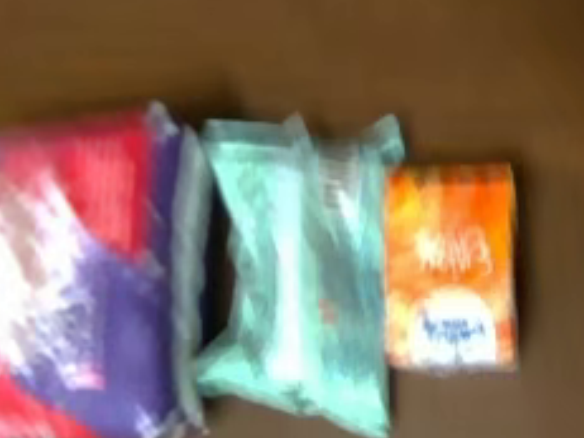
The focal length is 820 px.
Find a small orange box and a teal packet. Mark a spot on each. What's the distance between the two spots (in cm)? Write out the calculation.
Small orange box: at (451, 203), depth ≈ 32.2 cm
Teal packet: at (294, 358), depth ≈ 32.3 cm
Difference across the image ≈ 8.6 cm
Depth difference = 32.3 - 32.2 = 0.1 cm
Total distance = √(difference across the image² + depth difference²) = √(8.6² + 0.1²) = 8.6 cm
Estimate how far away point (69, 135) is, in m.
0.349
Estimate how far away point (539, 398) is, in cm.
32.8
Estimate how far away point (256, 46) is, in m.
0.388
